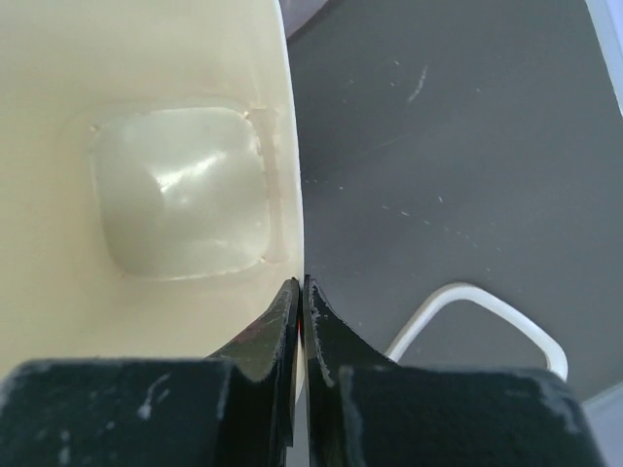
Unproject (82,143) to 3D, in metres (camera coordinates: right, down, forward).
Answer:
(-0.185, -0.075, 0.305)

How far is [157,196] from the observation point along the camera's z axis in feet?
1.123

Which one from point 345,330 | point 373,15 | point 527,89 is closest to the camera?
point 345,330

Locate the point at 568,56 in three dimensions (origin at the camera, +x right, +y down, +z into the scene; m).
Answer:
(0.275, -0.192, 0.402)

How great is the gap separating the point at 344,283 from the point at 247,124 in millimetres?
192

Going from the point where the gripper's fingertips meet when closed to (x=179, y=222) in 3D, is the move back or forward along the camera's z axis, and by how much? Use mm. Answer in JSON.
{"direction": "forward", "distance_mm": 204}

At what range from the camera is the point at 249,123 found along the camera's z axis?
1.107 feet

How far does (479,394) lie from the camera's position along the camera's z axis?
3.2 centimetres

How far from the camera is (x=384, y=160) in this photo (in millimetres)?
398

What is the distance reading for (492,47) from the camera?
39.2 cm

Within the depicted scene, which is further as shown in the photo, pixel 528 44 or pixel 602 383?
pixel 602 383

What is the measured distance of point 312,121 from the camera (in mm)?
385

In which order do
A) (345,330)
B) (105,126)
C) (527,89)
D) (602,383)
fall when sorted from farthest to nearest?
(602,383) → (527,89) → (105,126) → (345,330)

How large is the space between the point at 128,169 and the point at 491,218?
0.371 metres

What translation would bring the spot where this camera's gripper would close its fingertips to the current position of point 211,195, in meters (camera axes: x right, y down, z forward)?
(-0.088, -0.058, 0.201)

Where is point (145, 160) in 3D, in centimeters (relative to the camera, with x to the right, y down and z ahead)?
(-14.5, -6.7, 33.2)

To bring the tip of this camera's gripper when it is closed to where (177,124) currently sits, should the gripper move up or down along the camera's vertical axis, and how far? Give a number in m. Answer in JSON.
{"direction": "up", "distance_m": 0.118}

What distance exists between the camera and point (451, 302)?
42.9cm

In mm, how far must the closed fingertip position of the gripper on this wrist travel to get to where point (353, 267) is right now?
267

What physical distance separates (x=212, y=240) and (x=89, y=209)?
10.7cm

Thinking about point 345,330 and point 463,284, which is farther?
point 463,284

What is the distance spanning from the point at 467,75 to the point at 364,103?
4.48 inches

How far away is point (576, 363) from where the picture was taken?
0.458 m

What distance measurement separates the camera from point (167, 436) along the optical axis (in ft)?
0.097

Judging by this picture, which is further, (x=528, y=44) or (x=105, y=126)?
(x=528, y=44)

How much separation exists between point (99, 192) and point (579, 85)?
497 millimetres

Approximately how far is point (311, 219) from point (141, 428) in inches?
14.62
